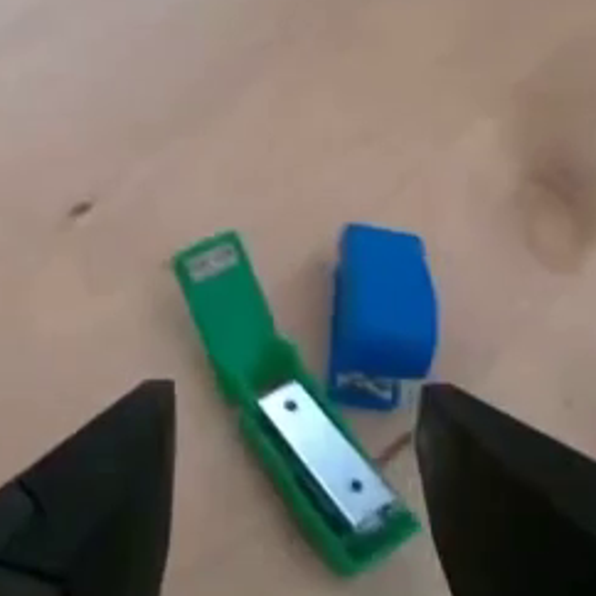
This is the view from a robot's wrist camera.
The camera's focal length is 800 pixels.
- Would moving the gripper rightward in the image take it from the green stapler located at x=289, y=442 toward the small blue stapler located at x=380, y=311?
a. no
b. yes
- b.
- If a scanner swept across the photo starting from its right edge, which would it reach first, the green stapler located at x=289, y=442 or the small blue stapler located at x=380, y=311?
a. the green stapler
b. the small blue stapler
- b.
